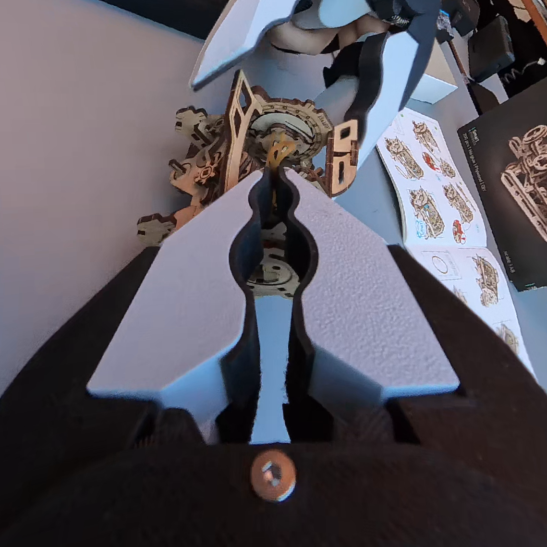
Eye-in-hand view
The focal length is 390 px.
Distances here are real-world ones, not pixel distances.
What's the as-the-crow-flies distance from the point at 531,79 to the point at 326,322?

2.037 meters

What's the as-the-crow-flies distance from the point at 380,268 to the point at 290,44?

0.198 meters

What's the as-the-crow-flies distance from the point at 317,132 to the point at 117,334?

0.121 meters

